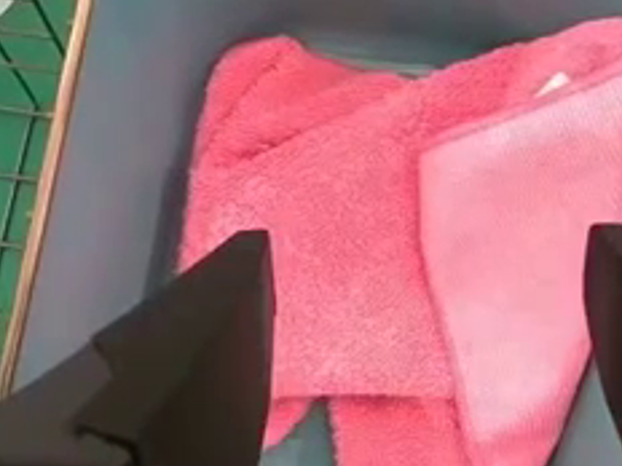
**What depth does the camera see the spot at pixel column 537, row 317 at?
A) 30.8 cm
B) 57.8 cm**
A) 30.8 cm

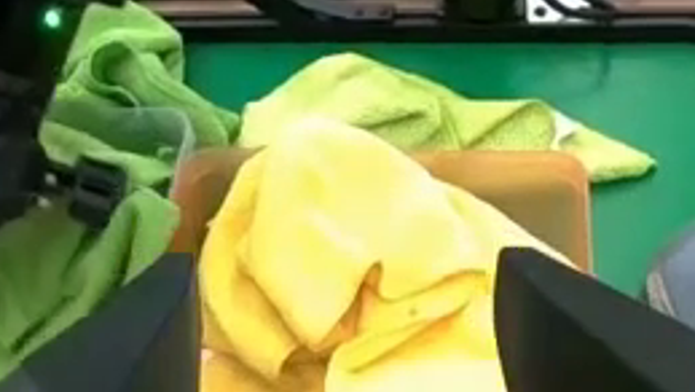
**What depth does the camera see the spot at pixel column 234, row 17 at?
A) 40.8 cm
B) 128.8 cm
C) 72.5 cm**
C) 72.5 cm

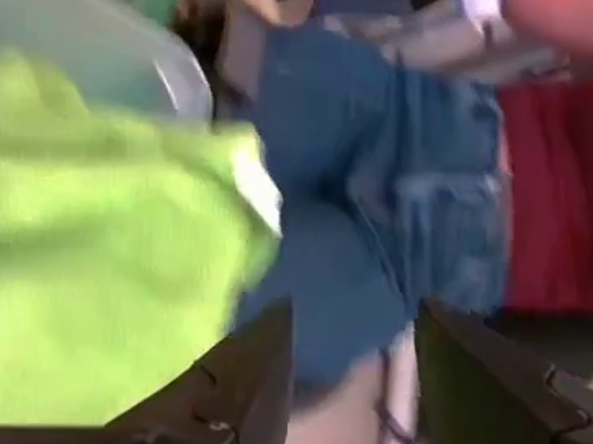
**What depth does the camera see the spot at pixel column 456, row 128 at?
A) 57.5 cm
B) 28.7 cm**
A) 57.5 cm

